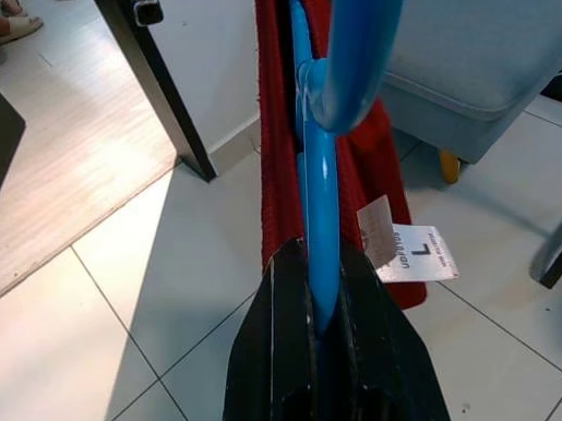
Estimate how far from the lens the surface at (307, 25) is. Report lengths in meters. I'd estimate 0.122 m.
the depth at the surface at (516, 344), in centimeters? I'd say 83.8 cm.
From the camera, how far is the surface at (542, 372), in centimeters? The surface at (542, 372) sits about 80.7 cm away.
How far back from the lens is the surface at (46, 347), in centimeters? Its depth is about 103.5 cm.
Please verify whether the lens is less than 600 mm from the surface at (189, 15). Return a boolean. false
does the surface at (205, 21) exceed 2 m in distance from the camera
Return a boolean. false
